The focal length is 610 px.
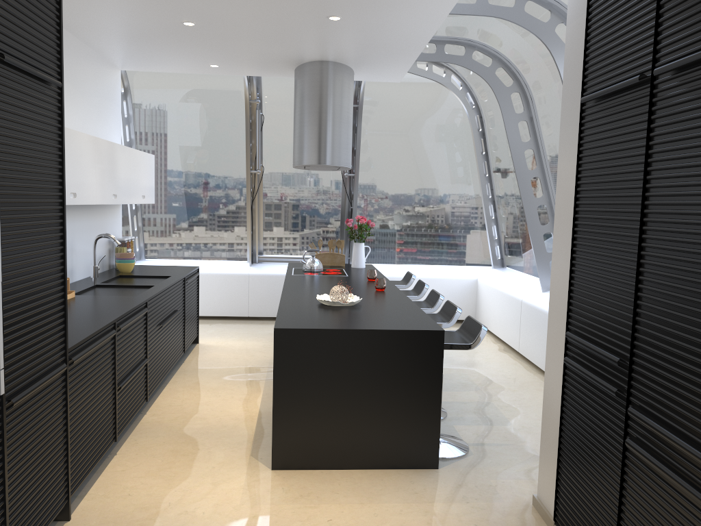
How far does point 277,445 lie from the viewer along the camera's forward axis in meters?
3.59

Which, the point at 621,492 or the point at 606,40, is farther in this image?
the point at 606,40

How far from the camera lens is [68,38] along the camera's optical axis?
4.93 metres

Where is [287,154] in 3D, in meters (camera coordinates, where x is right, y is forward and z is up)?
(-0.82, 7.94, 1.42)

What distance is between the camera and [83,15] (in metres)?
4.46

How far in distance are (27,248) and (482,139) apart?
6480 millimetres

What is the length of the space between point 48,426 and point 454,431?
265cm

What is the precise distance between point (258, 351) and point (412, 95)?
12.2 feet

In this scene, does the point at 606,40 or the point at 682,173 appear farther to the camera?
the point at 606,40

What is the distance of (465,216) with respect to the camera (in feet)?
27.7

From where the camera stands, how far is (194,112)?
7668 millimetres

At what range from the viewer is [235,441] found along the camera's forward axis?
4.01 metres

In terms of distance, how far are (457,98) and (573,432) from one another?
18.7ft

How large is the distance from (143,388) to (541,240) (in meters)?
4.18

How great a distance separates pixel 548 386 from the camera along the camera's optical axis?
10.3ft

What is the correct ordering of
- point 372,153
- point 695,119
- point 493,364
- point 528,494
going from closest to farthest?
point 695,119
point 528,494
point 493,364
point 372,153

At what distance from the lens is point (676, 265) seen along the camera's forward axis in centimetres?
204

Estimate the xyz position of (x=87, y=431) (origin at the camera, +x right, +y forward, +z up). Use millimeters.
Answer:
(-1401, 3232, -898)

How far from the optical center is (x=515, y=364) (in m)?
6.19

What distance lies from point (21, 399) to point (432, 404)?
2198 millimetres

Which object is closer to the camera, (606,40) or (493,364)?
(606,40)

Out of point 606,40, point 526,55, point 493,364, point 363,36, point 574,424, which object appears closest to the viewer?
point 606,40

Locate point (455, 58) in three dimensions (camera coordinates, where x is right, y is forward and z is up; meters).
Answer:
(1.06, 6.13, 2.06)
